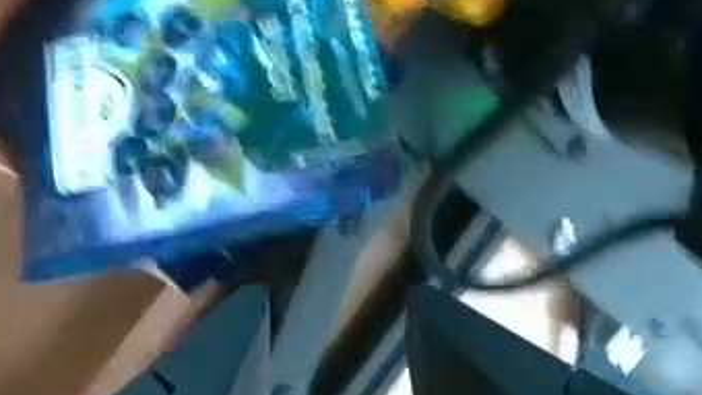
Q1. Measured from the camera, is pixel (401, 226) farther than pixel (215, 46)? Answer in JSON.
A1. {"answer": true}

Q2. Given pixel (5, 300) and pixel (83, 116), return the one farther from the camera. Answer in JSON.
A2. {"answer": "pixel (5, 300)"}

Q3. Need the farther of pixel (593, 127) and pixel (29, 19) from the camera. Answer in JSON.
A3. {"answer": "pixel (593, 127)"}

